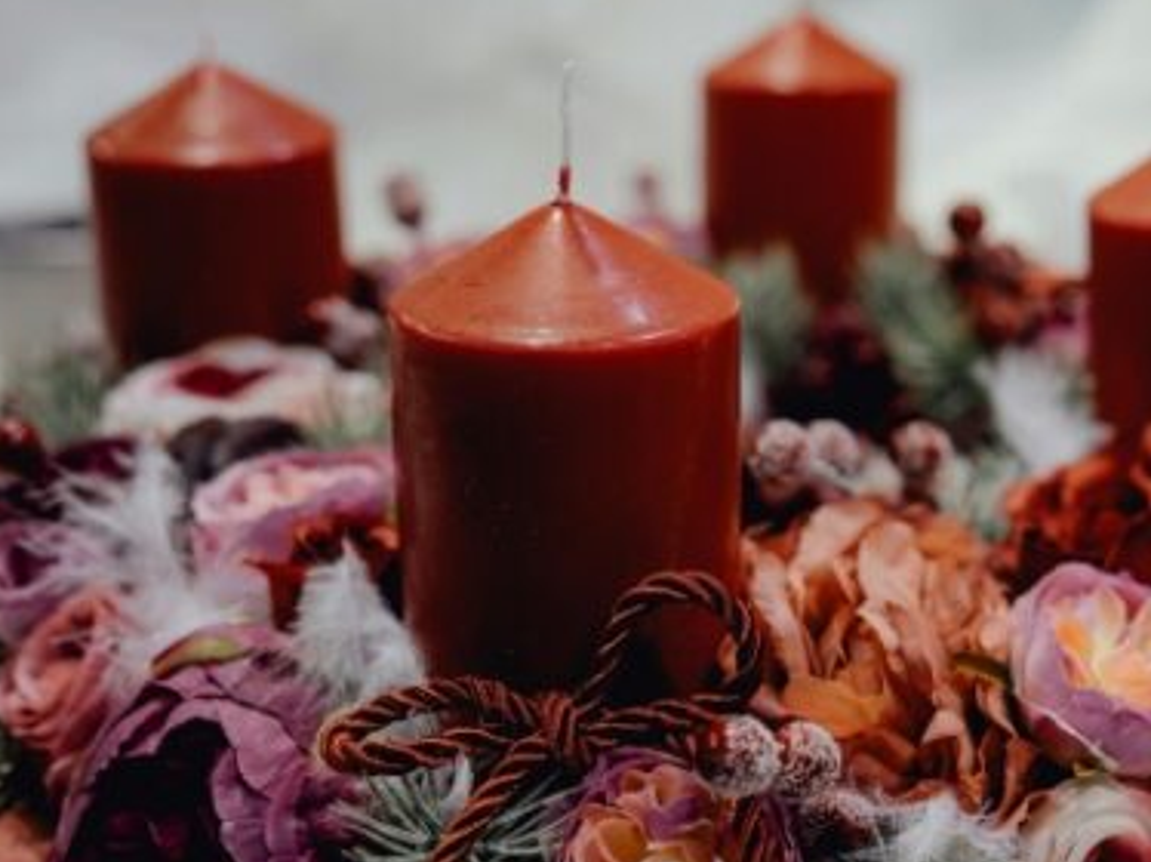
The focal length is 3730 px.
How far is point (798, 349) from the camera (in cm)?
101.2
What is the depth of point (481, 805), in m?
0.726
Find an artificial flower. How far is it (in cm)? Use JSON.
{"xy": [192, 845], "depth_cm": 75.3}
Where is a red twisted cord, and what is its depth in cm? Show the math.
Position in the image: (570, 746)
Opposite edges: (330, 765), (761, 801)
Apparent span = √((761 − 330)² + (801 − 765)²) = 433 px
Physical span ≈ 8.6 cm
Distance = focal length × physical span ÷ apparent span = 3730 × 8.6 ÷ 433 = 74.1 cm
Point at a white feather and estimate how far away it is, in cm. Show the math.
Position in the image: (152, 558)
Opposite edges: (118, 481), (186, 632)
Apparent span = √((186 − 118)² + (632 − 481)²) = 166 px
Physical span ≈ 3.7 cm
Distance = focal length × physical span ÷ apparent span = 3730 × 3.7 ÷ 166 = 83.1 cm
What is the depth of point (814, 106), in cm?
104.3
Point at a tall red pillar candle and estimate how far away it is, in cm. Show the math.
Position in the image: (558, 438)
Opposite edges: (503, 672), (613, 223)
Apparent span = √((613 − 503)² + (672 − 223)²) = 462 px
Physical span ≈ 9.4 cm
Distance = focal length × physical span ÷ apparent span = 3730 × 9.4 ÷ 462 = 75.9 cm
